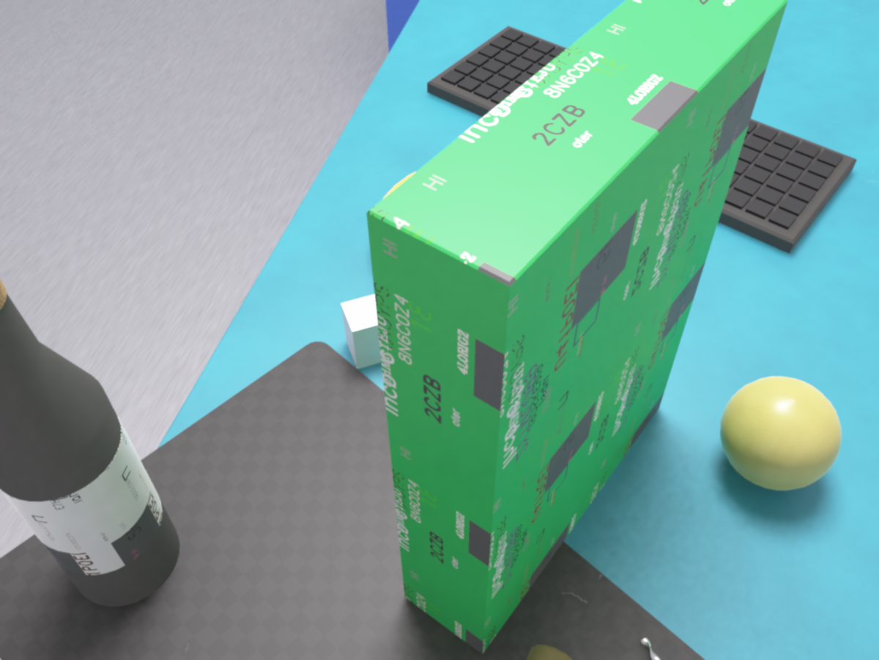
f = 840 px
The box @ (551, 290) is at a depth of 0.9 feet.
The ball @ (780, 433) is at a depth of 1.5 feet.
The spot at (223, 211) is at a depth of 6.4 feet.
The spot at (837, 402) is at a depth of 1.8 feet.
The spot at (105, 224) is at a depth of 6.3 feet.
The spot at (655, 399) is at a depth of 1.7 feet.
The estimated depth of the spot at (75, 294) from the camera is 5.8 feet.
Straight-line distance, the box @ (551, 290) to the ball @ (780, 433): 0.9 feet.
